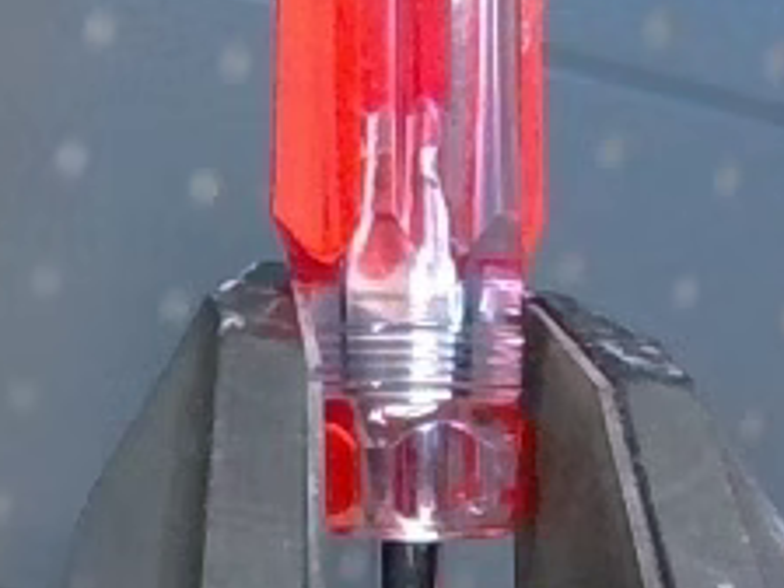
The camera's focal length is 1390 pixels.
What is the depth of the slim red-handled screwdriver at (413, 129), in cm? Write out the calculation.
Real size ≈ 2.2 cm
Opposite edges: (274, 129), (540, 129)
Size in pixels = 540 - 274 = 266 px
Depth = focal length × real size / size in pixels = 1390 × 2.2 / 266 = 11.5 cm
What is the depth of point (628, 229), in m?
0.26
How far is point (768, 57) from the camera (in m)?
0.25
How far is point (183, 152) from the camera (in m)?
0.24
